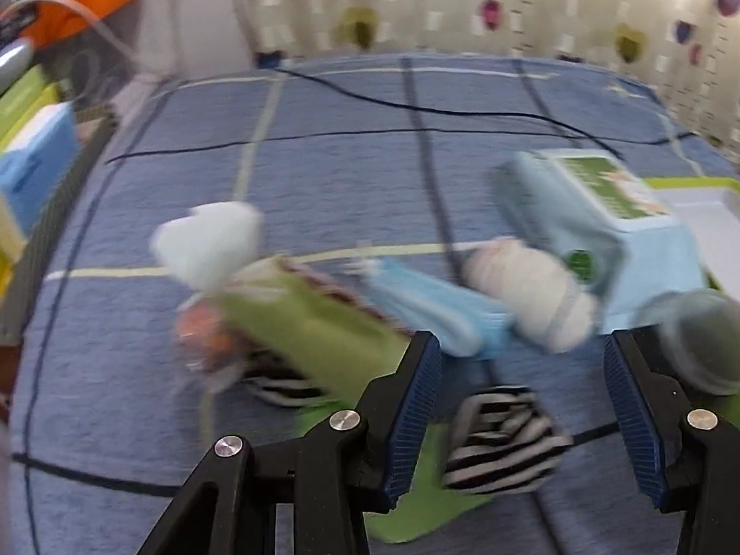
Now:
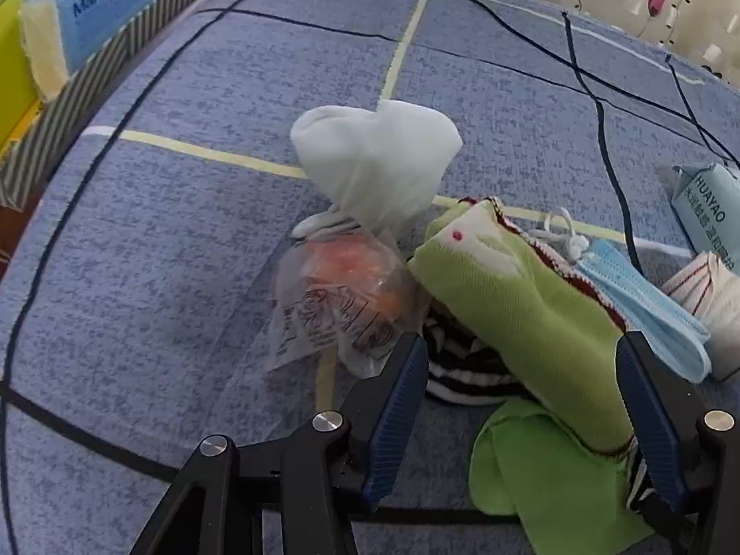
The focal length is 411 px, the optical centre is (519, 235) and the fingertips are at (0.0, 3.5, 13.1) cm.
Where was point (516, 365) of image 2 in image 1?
[299, 365]
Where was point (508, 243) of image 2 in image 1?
[281, 280]
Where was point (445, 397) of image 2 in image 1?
[283, 402]
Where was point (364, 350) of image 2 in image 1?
[213, 374]
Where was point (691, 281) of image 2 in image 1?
[478, 268]
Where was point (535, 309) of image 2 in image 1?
[296, 322]
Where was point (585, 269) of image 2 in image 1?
[372, 284]
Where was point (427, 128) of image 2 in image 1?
[226, 218]
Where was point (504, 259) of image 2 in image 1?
[272, 292]
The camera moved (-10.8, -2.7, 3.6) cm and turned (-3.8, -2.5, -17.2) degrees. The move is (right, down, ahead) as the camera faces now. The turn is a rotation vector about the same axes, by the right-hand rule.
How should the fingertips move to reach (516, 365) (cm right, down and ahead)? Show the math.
Match in image 1: (299, 365)
Lens distortion: too large to triangulate
Depth by eye ≈ 13.7 cm
Right of the camera ≈ -0.1 cm
Down from the camera ≈ 4.5 cm
From the fingertips = (right, down, depth) - fingertips = (-0.1, 4.5, 13.7) - (0.0, 3.5, 13.1) = (-0.1, 1.0, 0.6) cm
Between the fingers? maybe
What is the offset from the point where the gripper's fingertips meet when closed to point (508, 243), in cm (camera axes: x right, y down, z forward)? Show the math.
Match in image 1: (281, 280)
Lens distortion: too large to triangulate
Depth by eye ≈ 14.7 cm
Right of the camera = (x - centre x) * depth / focal length = (508 - 519) * 14.7 / 411 = -0.4 cm
Down from the camera = (y - centre y) * depth / focal length = (243 - 235) * 14.7 / 411 = 0.3 cm
From the fingertips = (right, down, depth) - fingertips = (-0.4, 0.3, 14.7) - (0.0, 3.5, 13.1) = (-0.4, -3.2, 1.6) cm
Between the fingers? no
